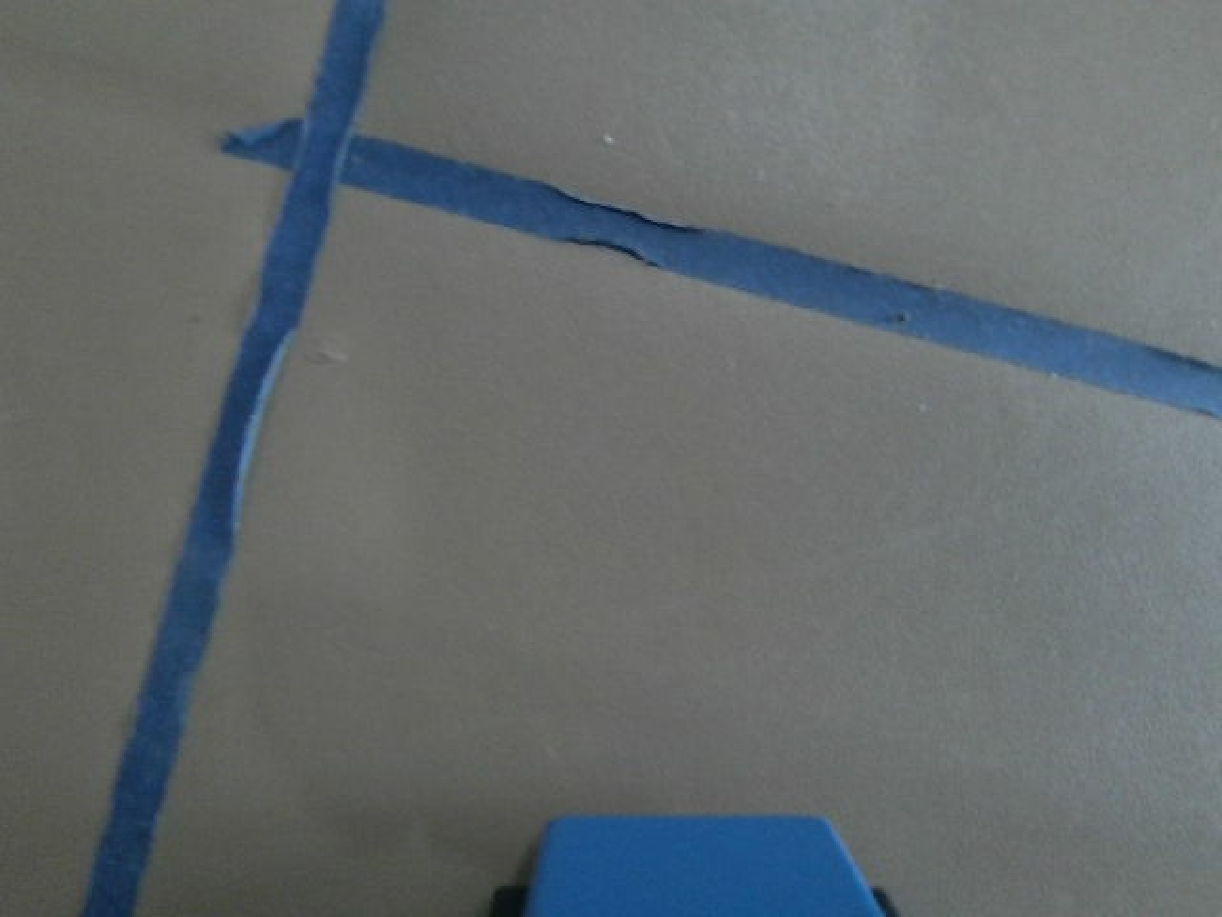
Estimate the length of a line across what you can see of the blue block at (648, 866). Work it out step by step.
Actual size ≈ 4.8 cm
Endpoints: (537, 866), (854, 866)
Apparent size = 854 − 537 = 317 px
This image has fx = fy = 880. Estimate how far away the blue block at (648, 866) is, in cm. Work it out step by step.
Depth = focal length × actual size ÷ apparent size = 880 × 4.8 ÷ 317 = 13.3 cm
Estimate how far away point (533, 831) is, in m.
0.164
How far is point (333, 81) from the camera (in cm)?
16.8
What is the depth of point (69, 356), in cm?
16.6
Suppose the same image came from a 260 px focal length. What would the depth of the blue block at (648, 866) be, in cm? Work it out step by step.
Depth = focal length × actual size ÷ apparent size = 260 × 4.8 ÷ 317 = 3.9 cm
